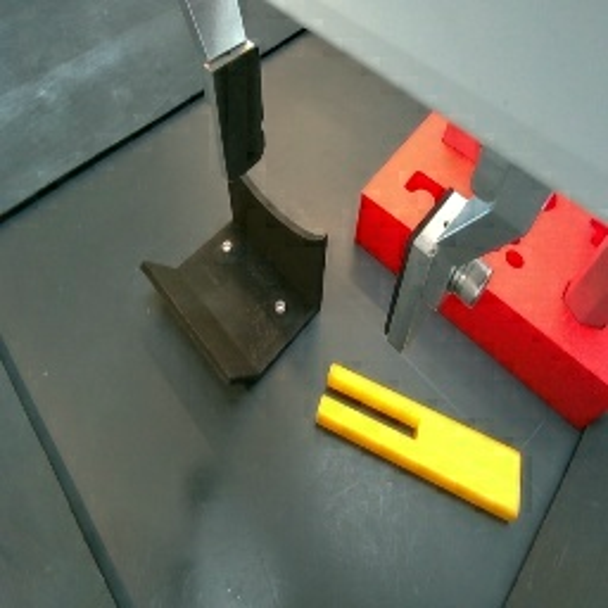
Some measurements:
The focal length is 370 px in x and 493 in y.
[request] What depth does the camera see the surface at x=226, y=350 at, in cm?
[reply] 30.2
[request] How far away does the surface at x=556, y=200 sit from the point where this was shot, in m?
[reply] 0.341
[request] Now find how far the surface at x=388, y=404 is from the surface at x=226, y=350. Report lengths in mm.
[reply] 133
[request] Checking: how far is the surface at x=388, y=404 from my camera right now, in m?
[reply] 0.292
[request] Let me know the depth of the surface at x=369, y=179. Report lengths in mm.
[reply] 424
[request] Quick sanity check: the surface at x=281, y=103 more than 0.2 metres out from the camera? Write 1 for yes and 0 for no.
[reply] 1
